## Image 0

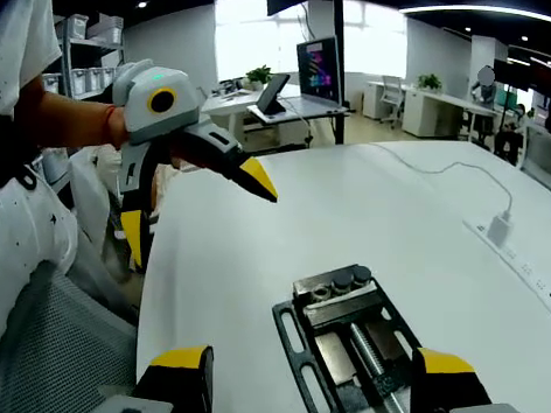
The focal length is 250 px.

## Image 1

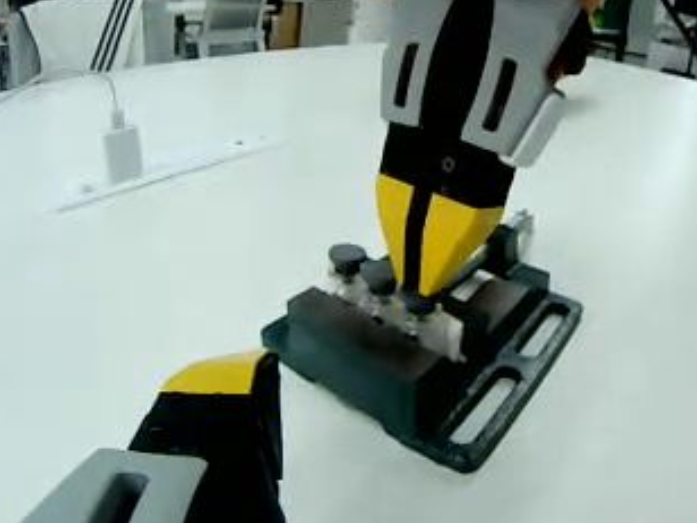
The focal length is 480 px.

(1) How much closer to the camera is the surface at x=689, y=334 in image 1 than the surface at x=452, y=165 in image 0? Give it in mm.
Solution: 332
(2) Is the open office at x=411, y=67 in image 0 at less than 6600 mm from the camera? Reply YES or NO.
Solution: YES
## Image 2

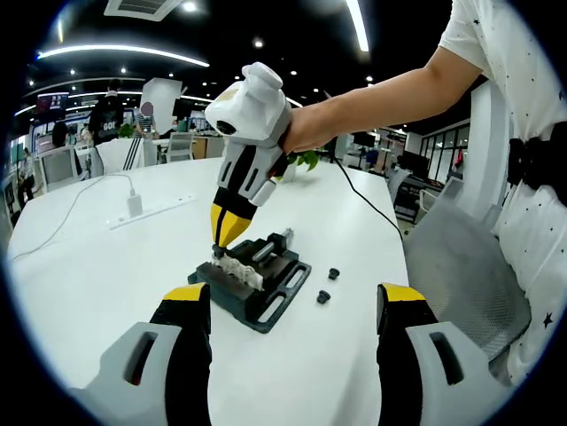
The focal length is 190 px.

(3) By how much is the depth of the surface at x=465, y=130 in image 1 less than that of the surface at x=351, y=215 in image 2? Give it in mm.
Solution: 446
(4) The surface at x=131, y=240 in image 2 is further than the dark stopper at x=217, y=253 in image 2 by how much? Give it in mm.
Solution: 53
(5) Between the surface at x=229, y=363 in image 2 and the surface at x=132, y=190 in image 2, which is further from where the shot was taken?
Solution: surface at x=132, y=190 in image 2
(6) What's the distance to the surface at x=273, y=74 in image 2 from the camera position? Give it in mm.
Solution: 140
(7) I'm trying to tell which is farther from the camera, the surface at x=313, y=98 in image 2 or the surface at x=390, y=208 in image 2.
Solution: surface at x=313, y=98 in image 2
